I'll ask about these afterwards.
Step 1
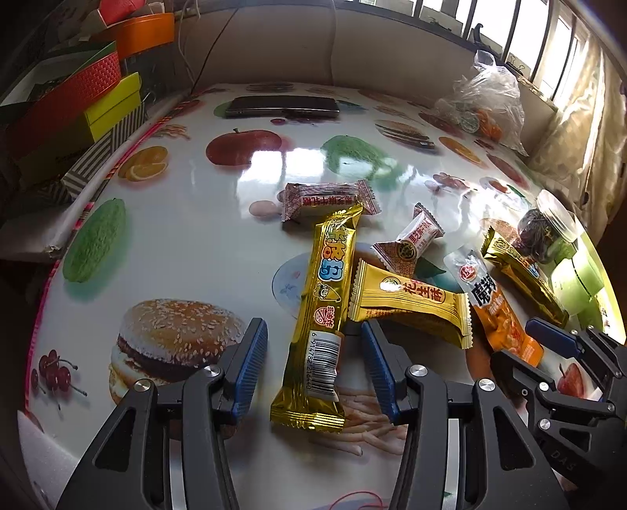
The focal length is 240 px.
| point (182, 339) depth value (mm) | 117 |
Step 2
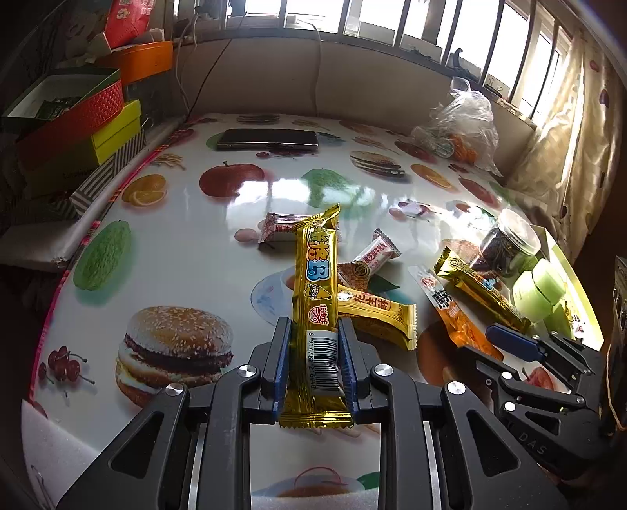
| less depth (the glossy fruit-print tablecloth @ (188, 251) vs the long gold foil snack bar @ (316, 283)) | long gold foil snack bar |
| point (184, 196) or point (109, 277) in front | point (109, 277) |
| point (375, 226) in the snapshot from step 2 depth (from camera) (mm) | 250 |
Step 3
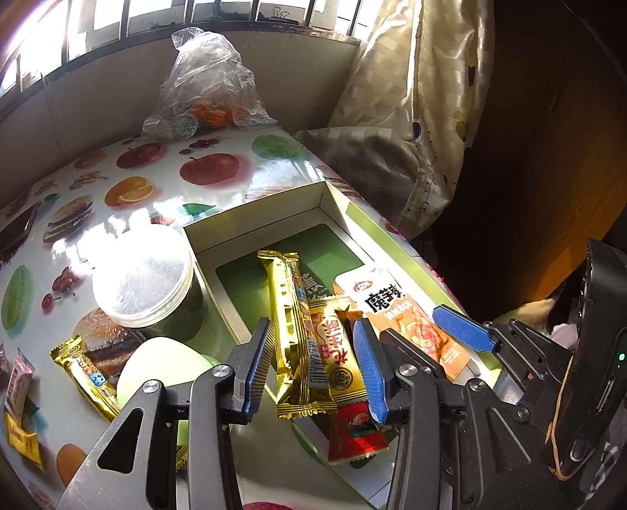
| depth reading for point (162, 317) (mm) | 111 |
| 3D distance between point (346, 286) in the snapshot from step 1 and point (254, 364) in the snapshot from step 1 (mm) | 58 |
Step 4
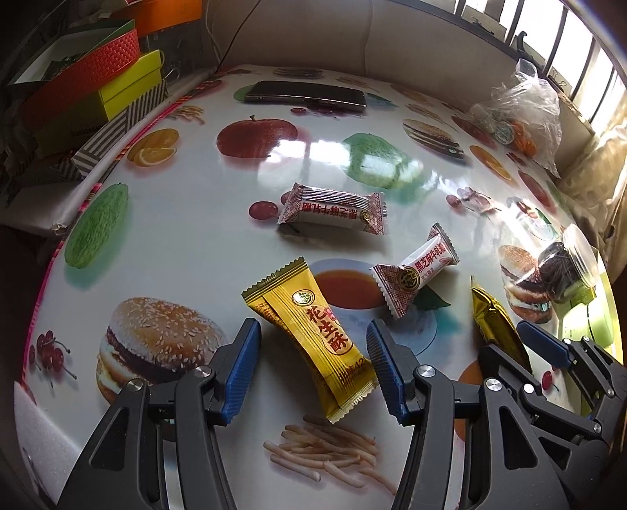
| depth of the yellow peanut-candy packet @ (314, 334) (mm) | 106 |
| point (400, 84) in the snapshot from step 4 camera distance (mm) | 390 |
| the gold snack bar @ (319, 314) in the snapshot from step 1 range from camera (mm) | 110 |
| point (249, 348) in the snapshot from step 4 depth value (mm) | 97 |
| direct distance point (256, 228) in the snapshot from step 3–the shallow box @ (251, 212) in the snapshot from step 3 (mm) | 22 |
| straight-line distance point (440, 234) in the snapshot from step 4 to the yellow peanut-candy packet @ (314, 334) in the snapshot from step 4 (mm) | 118 |
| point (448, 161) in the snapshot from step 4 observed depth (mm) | 234 |
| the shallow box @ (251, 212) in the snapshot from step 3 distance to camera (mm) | 204 |
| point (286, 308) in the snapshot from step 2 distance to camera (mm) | 176 |
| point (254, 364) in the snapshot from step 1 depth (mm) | 93 |
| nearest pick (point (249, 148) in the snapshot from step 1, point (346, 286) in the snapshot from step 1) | point (346, 286) in the snapshot from step 1 |
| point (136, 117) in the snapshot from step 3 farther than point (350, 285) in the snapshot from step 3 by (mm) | 139 |
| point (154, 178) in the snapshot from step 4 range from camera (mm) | 176 |
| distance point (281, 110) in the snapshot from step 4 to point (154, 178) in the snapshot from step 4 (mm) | 167 |
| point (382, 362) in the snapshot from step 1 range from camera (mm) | 84 |
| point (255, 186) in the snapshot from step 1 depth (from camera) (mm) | 191 |
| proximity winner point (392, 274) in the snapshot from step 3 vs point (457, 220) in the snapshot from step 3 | point (392, 274) in the snapshot from step 3 |
